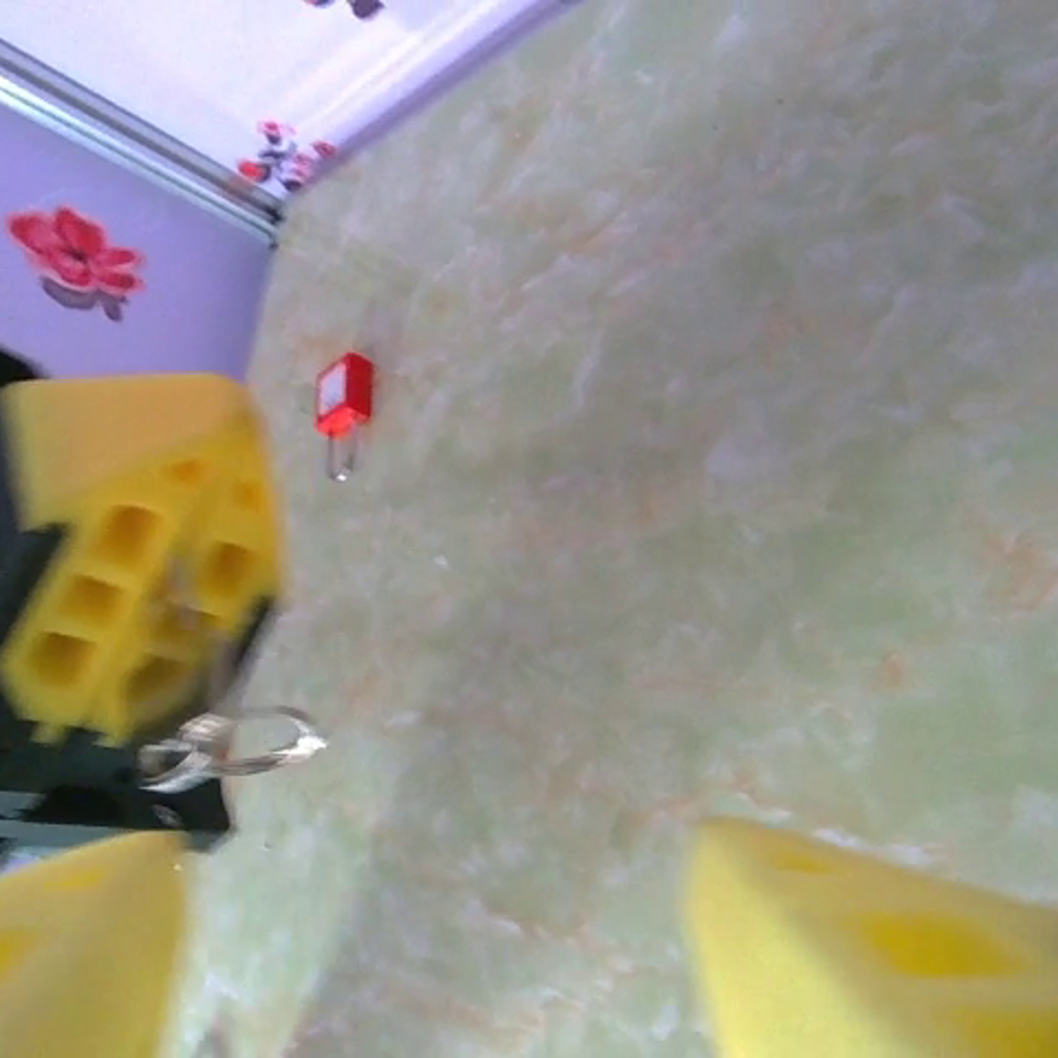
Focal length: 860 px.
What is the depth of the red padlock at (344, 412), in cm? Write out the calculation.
Real size: about 8.2 cm
Opposite edges: (344, 355), (344, 479)
Size in pixels = 479 - 355 = 124 px
Depth = focal length * real size / size in pixels = 860 * 8.2 / 124 = 56.9 cm
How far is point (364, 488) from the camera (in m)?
0.552
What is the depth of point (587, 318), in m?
0.434
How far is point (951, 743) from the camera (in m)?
0.260
